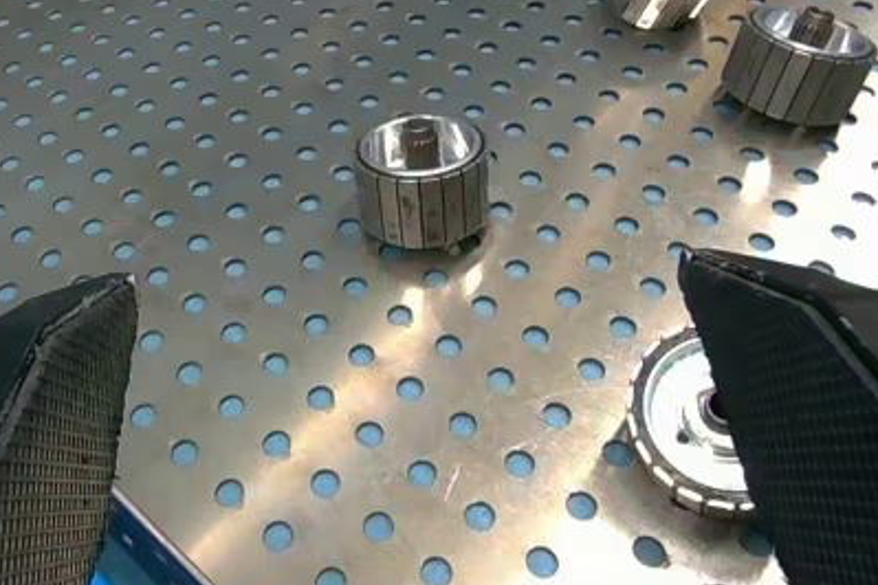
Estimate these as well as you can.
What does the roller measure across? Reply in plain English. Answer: Edge to edge, the roller spans 3cm.
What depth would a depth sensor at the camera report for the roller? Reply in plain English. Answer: Looking through the camera, the roller is about 22cm away.
